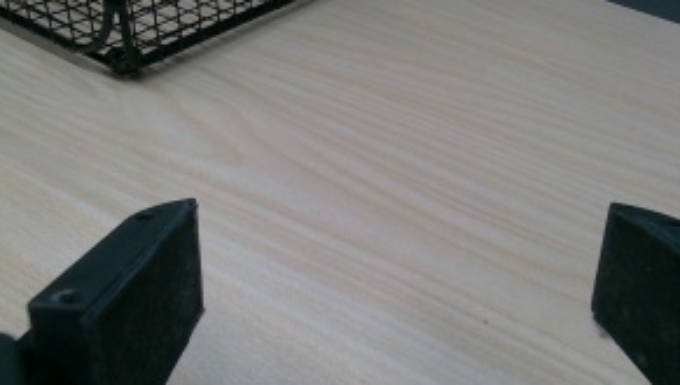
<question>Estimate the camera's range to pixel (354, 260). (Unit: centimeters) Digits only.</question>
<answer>16.2</answer>
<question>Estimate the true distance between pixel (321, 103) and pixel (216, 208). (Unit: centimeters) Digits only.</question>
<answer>8.0</answer>
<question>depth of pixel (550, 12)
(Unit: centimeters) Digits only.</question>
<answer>36.7</answer>
